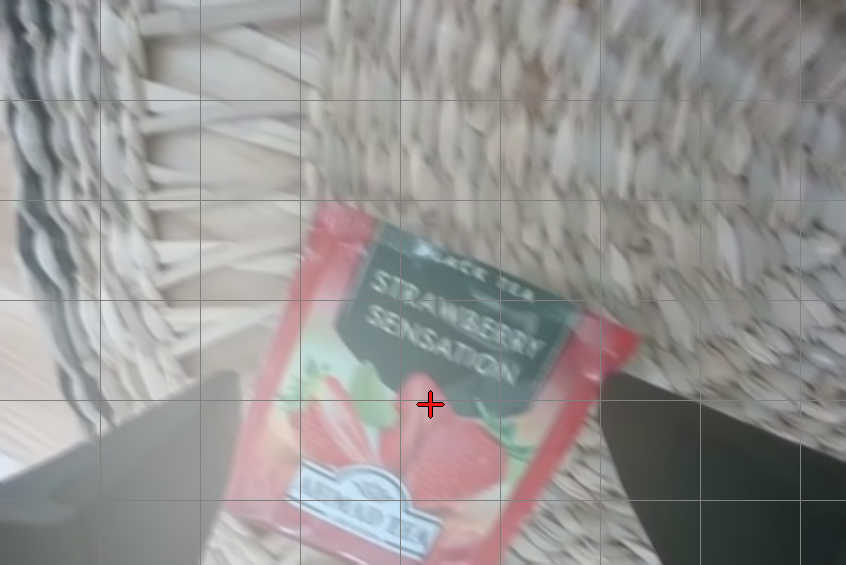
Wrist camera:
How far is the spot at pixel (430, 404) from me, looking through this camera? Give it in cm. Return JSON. {"answer_cm": 10.7}
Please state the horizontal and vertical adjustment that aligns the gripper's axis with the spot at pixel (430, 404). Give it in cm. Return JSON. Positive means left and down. {"left_cm": -0.1, "down_cm": 0.2}
